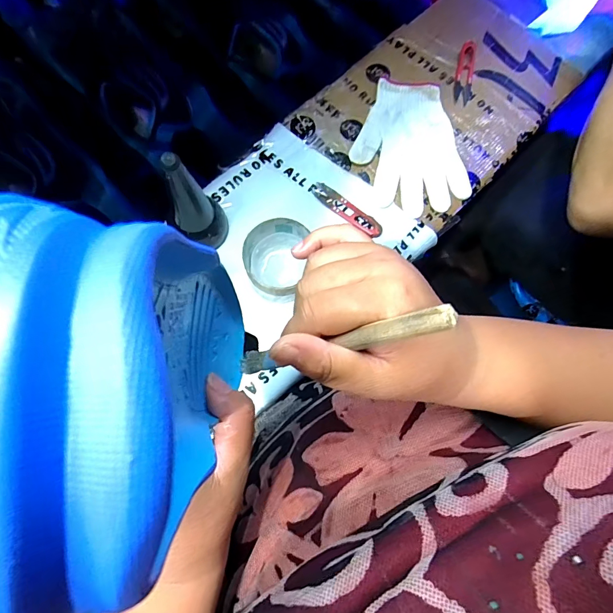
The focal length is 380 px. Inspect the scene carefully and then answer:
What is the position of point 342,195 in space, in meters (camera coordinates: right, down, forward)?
(0.047, -0.143, 0.494)

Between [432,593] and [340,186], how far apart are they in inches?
17.36

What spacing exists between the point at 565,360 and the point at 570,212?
1.020ft

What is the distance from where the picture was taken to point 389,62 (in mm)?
554

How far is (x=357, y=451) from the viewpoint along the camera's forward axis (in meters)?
0.262

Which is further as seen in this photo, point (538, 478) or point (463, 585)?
point (538, 478)

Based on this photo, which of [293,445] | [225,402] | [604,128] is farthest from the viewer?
[604,128]

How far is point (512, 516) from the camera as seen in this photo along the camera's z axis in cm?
16.4

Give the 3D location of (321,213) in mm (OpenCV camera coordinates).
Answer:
(19, -119, 488)

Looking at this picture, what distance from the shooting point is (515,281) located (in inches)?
29.22

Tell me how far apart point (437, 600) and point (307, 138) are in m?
0.502

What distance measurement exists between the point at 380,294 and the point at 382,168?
37.2cm

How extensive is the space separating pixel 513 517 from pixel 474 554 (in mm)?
25

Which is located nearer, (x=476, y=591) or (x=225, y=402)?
(x=476, y=591)

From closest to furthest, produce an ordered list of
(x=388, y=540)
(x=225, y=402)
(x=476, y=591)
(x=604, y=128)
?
1. (x=476, y=591)
2. (x=388, y=540)
3. (x=225, y=402)
4. (x=604, y=128)

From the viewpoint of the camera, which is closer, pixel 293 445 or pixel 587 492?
pixel 587 492

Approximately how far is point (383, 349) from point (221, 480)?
0.110m

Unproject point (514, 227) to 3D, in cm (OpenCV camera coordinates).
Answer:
(36.2, -13.8, 66.8)

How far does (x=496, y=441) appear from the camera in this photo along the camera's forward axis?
0.787 ft

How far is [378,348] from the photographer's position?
0.197 metres

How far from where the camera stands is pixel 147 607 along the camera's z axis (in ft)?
0.650

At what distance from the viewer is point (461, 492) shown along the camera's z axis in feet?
0.593

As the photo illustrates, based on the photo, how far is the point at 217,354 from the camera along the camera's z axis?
236mm
